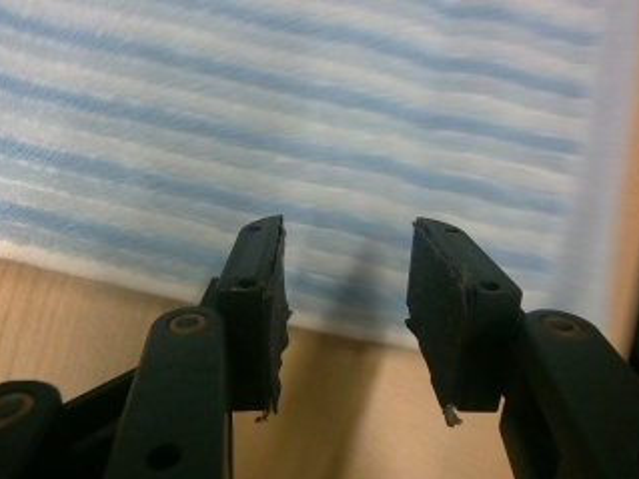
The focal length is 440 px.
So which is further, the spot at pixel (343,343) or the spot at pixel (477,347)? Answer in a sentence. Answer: Ranking the spot at pixel (343,343) and the spot at pixel (477,347) by depth, the farther comes out as the spot at pixel (343,343).
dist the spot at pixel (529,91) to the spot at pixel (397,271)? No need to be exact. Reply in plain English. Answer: Straight-line distance, the spot at pixel (529,91) to the spot at pixel (397,271): 0.08 metres.
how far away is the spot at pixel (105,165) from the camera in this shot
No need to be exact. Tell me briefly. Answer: The depth of the spot at pixel (105,165) is 0.14 metres.
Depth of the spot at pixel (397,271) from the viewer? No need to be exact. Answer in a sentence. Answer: In camera coordinates, the spot at pixel (397,271) has a depth of 0.15 metres.
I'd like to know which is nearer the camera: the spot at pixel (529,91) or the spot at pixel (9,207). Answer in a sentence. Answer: In the depth comparison of the spot at pixel (529,91) and the spot at pixel (9,207), the closer one is the spot at pixel (9,207).
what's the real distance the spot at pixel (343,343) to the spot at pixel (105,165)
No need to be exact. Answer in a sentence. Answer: The vector from the spot at pixel (343,343) to the spot at pixel (105,165) has a length of 0.10 metres.
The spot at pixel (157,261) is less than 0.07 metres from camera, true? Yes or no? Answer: no
